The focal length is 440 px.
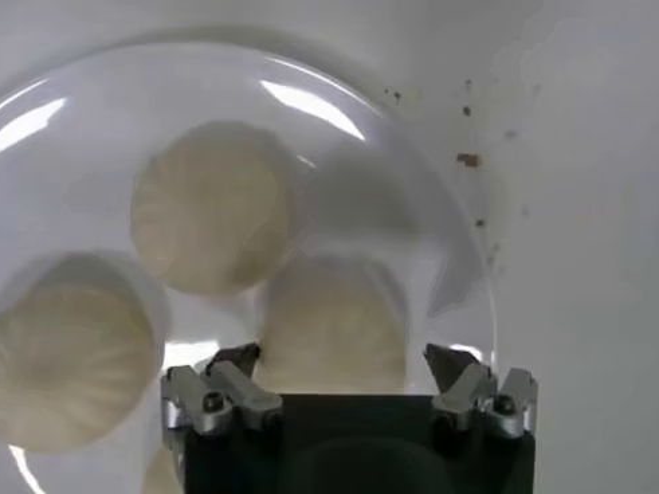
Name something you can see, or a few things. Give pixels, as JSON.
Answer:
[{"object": "rearmost bun", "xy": [332, 329]}]

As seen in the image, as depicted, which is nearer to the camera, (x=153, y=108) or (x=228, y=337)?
(x=153, y=108)

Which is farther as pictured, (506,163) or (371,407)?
(506,163)

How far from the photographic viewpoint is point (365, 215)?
24.2 centimetres

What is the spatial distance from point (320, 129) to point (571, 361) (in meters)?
0.202

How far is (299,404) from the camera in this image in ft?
0.522

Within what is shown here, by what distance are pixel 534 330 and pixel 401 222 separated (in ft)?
0.343

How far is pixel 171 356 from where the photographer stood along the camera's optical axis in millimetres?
243

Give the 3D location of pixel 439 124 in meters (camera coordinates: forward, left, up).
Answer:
(0.255, -0.064, 0.071)

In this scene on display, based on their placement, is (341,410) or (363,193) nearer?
(341,410)

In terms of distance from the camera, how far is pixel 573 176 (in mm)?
268

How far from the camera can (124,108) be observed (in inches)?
8.34

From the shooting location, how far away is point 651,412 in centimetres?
27.8

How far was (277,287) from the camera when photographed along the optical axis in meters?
0.249

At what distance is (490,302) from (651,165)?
0.457 ft

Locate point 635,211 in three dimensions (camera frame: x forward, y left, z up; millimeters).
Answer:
(275, -191, 22)

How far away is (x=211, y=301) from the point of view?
235 millimetres

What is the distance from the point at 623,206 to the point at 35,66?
1.134ft
